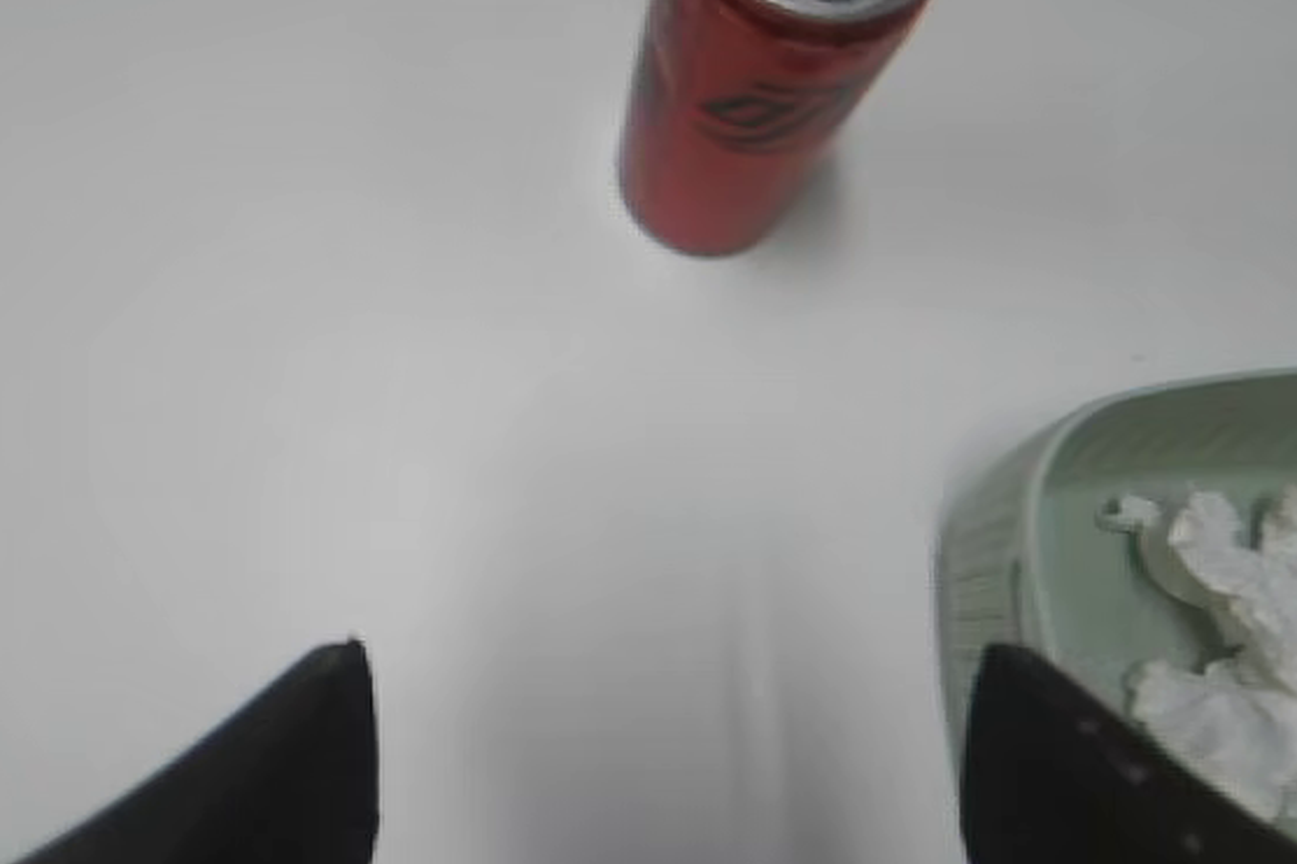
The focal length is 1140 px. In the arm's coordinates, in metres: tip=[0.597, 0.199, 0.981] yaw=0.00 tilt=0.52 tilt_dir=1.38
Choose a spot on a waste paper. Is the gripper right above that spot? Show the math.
Waste paper: pixel (1274, 646)
Spot straight below the gripper: (575, 650)
Gap right in the image ≈ 0.218 m
Gap up in the image ≈ 0.003 m
Image right, in the arm's axes = (cos(yaw), sin(yaw)) = (cos(0.00), sin(0.00)) = (1.000, 0.000)
Image up, in the arm's axes = (-sin(yaw), cos(yaw)) = (0.000, 1.000)
Move = gap right × image right + gap up × image up = 0.218 × (1.000, 0.000) + 0.003 × (0.000, 1.000) = (0.218, 0.003) m
Target = tip + move = (0.597, 0.199) + (0.218, 0.003) = (0.815, 0.202) m
Length of the move = √(0.218² + 0.003²) = 0.218 m
Lined up (within 0.02 m)? 0.218 ≥ 0.02, so no
